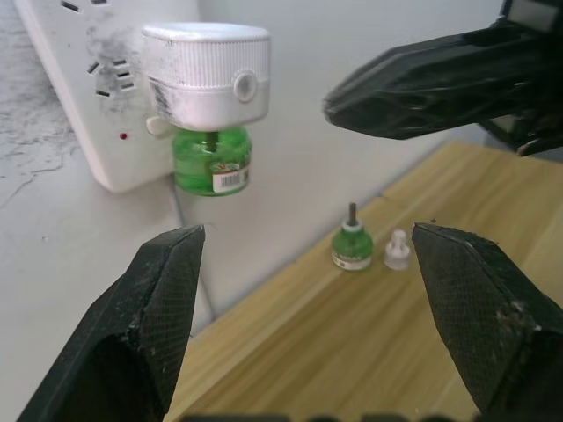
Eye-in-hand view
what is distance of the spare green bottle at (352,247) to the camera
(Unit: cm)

That's 36.9 cm.

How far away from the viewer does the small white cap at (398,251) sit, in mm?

367 mm, roughly.

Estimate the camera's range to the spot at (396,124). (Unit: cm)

Maybe 11.9 cm.

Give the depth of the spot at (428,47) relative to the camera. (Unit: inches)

The spot at (428,47) sits about 4.5 in away.

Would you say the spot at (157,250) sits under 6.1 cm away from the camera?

Nope

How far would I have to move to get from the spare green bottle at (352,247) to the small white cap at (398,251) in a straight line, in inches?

That's roughly 1.9 in.

